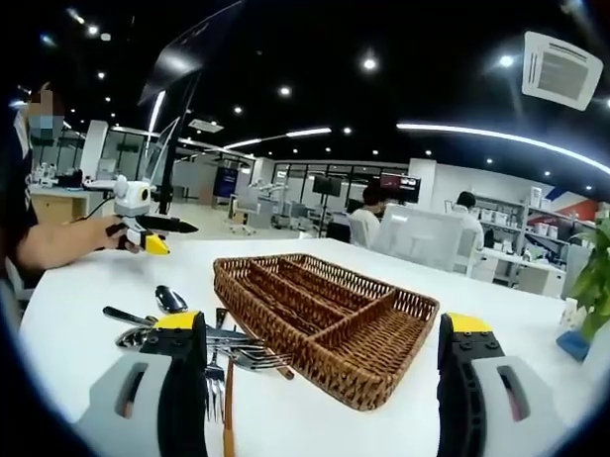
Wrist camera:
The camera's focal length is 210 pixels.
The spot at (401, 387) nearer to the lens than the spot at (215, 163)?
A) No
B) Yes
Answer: B
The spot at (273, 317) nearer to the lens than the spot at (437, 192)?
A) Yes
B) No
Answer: A
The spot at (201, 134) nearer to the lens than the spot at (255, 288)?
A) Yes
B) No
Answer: B
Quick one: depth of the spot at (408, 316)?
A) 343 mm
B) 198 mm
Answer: A
